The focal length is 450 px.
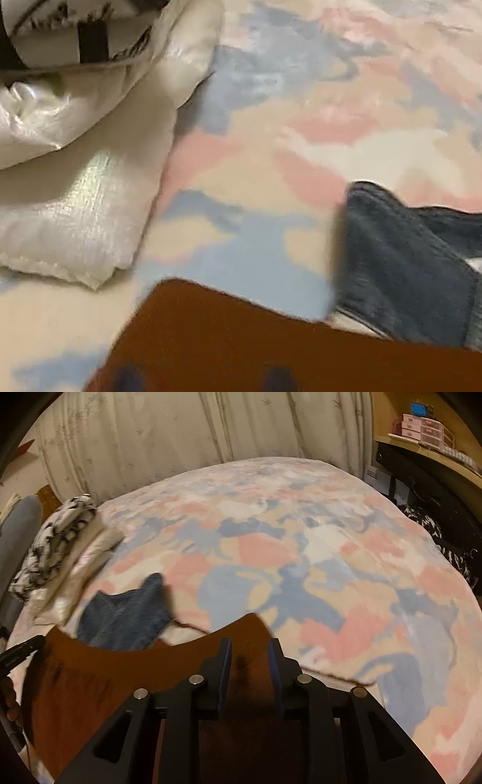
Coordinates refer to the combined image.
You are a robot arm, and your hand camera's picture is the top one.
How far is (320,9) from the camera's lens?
480 millimetres

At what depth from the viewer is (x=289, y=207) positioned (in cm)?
25.1

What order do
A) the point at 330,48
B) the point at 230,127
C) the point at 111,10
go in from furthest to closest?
the point at 330,48 → the point at 230,127 → the point at 111,10

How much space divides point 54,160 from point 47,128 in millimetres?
27

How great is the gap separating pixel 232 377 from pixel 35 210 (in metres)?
0.111

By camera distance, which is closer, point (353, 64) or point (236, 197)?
point (236, 197)

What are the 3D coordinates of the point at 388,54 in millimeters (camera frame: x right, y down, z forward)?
(151, -147, 427)

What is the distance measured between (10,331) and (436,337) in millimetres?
198

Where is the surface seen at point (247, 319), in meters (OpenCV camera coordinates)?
(0.003, 0.047, 0.168)

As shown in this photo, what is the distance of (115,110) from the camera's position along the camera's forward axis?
0.213 meters

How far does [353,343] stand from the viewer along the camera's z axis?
168mm

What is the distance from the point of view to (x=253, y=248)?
226 mm

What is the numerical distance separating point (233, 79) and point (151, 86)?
0.118m

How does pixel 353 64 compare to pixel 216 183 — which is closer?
pixel 216 183

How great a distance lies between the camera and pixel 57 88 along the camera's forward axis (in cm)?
16.6

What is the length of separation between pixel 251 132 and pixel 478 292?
0.171m

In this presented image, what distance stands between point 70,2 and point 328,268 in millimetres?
170

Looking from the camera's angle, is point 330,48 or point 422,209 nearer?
point 422,209

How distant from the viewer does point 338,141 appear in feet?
0.994

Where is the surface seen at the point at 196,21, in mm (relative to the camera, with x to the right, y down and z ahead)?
(-28, -120, 291)

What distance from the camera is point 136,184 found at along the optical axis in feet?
0.709

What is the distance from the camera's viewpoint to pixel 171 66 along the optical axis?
9.86 inches

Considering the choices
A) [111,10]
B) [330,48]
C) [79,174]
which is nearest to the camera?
[111,10]
